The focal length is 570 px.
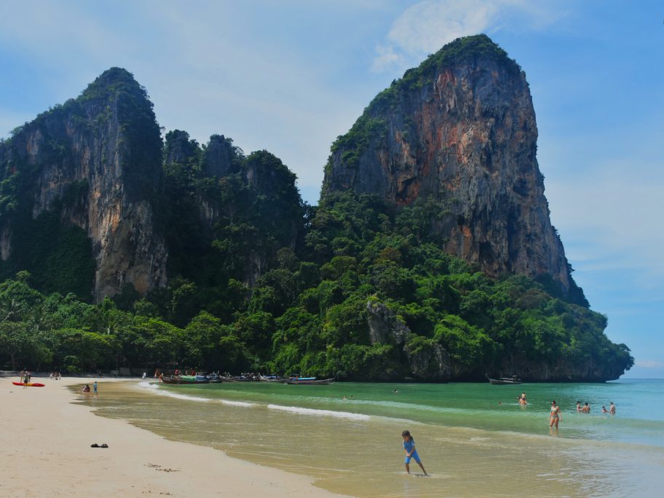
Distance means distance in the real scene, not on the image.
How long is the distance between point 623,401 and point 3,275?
6981 cm

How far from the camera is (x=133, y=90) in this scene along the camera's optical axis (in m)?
76.9

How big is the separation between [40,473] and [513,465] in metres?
9.90

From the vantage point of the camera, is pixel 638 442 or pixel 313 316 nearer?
pixel 638 442

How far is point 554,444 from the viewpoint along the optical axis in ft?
55.4

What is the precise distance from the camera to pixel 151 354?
54.7 meters

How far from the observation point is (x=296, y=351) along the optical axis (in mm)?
59371

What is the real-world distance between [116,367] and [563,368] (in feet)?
170

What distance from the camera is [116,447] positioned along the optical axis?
42.6ft

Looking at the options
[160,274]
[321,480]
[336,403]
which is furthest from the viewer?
[160,274]

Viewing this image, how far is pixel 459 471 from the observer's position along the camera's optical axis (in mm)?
12308

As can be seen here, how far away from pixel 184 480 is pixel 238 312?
60.1 metres

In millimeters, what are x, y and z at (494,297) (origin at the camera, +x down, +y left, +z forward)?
(5941, -19788, 69196)

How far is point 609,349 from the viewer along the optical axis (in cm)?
7454

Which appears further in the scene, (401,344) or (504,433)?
(401,344)

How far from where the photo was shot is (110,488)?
886 centimetres

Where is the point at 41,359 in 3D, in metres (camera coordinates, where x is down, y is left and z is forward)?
(8.65, 22.64, 43.90)

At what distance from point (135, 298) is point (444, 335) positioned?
37.1 metres

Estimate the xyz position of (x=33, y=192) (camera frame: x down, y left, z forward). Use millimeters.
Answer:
(-7662, 40407, 76234)

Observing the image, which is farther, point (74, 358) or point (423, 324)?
point (423, 324)

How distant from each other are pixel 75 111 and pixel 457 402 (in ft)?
225

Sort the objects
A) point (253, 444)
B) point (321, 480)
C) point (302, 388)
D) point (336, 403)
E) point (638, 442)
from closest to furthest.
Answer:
point (321, 480) < point (253, 444) < point (638, 442) < point (336, 403) < point (302, 388)

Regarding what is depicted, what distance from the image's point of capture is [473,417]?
24.5m
